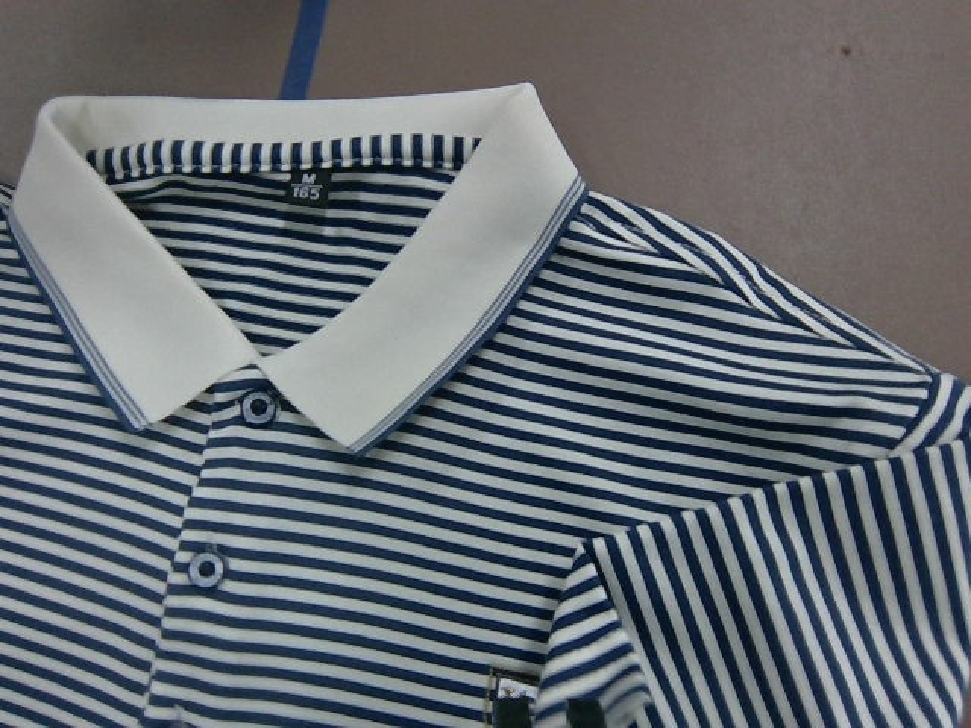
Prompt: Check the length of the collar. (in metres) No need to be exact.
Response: The physical length of the collar comes to roughly 0.16 meters.

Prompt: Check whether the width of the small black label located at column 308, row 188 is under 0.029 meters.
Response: Yes

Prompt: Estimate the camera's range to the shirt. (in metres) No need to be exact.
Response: The shirt sits 0.22 meters from the camera.

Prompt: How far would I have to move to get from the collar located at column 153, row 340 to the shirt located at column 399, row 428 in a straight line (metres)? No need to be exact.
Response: Going straight from the collar located at column 153, row 340 to the shirt located at column 399, row 428 covers 0.08 meters.

